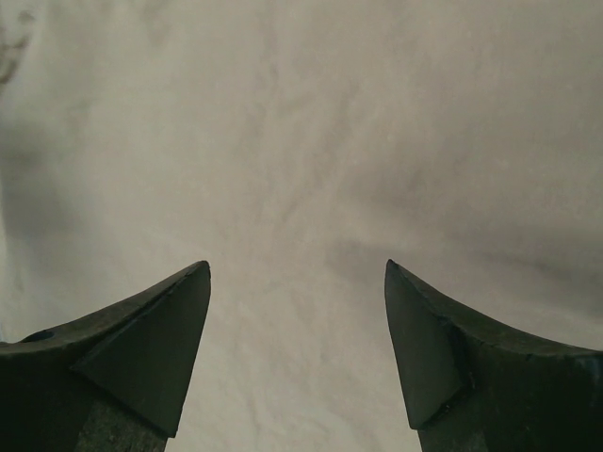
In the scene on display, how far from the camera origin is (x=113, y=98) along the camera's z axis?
0.282 metres

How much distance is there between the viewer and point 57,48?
0.994ft

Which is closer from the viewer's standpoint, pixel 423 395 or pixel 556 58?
pixel 423 395

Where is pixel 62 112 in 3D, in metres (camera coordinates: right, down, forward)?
(-0.216, -0.098, 0.320)

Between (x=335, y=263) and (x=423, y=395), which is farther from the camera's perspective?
(x=335, y=263)

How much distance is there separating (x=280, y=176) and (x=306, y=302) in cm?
8.0

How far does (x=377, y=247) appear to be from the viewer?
201 millimetres

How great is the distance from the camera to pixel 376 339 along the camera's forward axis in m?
0.215

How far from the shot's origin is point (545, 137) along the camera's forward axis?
0.501ft

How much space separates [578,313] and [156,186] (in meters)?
0.271

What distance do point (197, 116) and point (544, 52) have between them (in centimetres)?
19.4

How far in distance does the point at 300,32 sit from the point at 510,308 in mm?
175

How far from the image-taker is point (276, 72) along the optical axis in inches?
8.19

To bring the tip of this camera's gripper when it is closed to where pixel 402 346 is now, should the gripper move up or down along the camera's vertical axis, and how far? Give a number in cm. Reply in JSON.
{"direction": "down", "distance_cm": 2.1}

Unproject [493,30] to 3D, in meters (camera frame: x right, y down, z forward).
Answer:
(0.077, -0.081, 0.153)

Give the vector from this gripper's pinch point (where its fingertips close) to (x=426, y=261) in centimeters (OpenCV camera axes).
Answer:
(6.5, 0.1, 4.0)

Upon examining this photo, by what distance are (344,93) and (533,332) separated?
0.148 meters

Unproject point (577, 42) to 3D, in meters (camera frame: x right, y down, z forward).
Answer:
(0.103, -0.070, 0.141)

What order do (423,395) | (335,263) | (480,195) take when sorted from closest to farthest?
1. (423,395)
2. (480,195)
3. (335,263)

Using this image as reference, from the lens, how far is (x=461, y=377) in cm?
7.3

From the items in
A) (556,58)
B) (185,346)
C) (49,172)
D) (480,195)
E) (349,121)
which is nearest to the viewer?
(185,346)

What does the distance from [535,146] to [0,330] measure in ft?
2.176

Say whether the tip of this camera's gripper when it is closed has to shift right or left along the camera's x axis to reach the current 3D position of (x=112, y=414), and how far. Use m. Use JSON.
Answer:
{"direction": "left", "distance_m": 0.036}

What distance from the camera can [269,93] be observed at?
213 mm

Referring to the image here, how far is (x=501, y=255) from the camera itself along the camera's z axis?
0.171 m

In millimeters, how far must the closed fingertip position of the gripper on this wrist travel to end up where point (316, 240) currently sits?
72

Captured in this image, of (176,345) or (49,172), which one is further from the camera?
(49,172)
